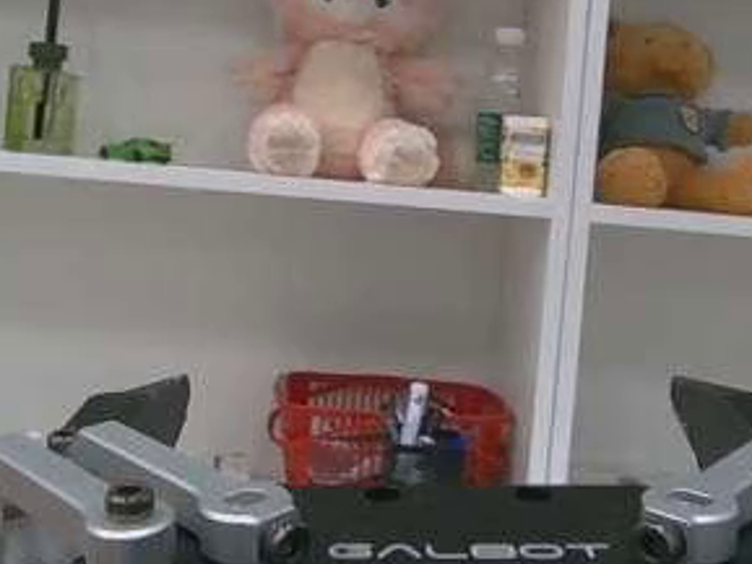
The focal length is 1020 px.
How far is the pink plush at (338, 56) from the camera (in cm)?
108.7
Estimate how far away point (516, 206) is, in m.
0.976
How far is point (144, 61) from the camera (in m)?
1.189
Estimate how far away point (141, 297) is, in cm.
118.7
